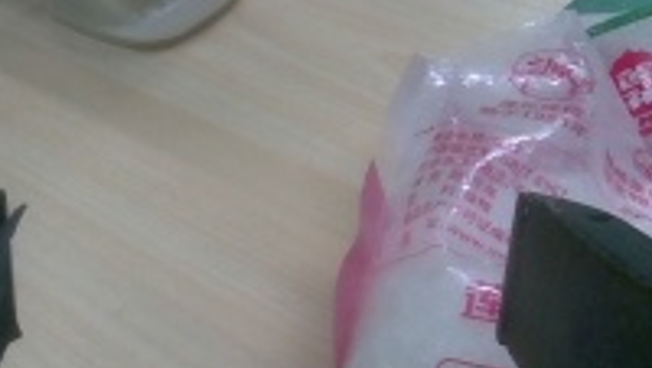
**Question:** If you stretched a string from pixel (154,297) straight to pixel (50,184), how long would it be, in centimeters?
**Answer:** about 5.7 cm

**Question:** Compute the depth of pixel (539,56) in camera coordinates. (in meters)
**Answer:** about 0.197 m

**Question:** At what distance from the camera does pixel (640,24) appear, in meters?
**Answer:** about 0.229 m

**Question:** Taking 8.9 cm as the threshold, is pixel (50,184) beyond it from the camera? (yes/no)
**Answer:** yes

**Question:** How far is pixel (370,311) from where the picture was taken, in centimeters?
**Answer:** about 14.2 cm

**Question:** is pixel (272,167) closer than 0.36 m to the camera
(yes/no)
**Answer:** yes

